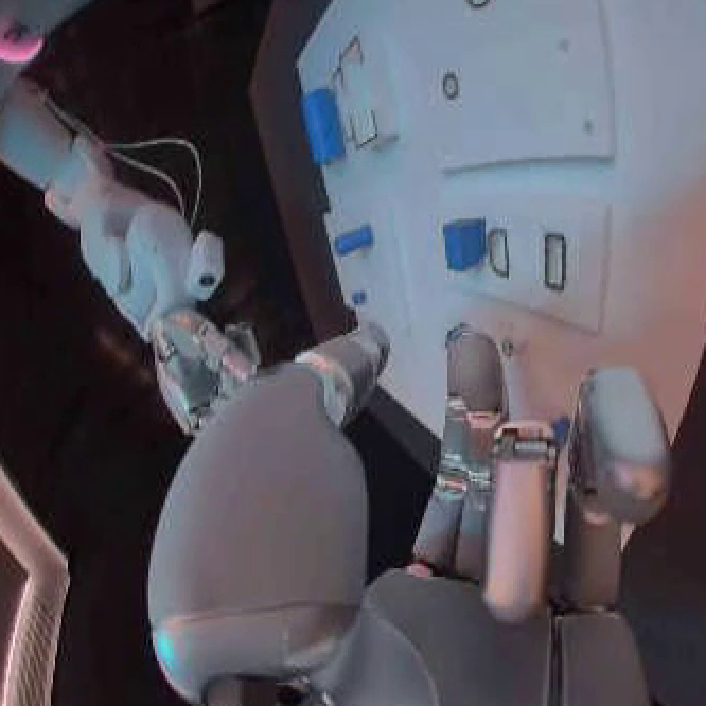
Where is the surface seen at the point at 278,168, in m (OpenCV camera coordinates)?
(-0.148, -0.286, 0.520)

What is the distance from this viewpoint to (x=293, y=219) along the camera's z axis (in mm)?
539

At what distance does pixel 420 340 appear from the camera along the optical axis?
0.281 meters

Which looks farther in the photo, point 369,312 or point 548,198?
point 369,312

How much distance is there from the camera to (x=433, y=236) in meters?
0.206

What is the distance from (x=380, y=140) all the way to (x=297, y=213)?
335 millimetres

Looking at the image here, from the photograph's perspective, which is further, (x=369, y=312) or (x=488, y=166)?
(x=369, y=312)

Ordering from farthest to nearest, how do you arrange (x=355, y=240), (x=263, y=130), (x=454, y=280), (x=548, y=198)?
(x=263, y=130)
(x=355, y=240)
(x=454, y=280)
(x=548, y=198)

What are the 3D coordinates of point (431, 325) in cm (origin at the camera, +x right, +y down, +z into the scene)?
(7.1, -2.1, 25.5)

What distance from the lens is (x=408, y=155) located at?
200 millimetres

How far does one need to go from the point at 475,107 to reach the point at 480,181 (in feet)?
0.117

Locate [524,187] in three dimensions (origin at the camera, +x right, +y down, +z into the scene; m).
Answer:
(0.086, -0.073, 0.126)

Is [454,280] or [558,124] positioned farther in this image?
[454,280]

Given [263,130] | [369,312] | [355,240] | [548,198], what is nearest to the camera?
[548,198]

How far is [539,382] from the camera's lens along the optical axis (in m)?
0.160

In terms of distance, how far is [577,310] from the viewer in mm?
116

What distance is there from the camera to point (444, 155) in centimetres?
16.3

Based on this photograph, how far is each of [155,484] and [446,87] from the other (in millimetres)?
1399

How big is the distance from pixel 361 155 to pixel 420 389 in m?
0.206

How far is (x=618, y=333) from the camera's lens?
0.102 meters

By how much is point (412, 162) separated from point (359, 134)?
0.163 ft

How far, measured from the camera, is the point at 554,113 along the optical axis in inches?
3.67

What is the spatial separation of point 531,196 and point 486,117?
4.1 cm
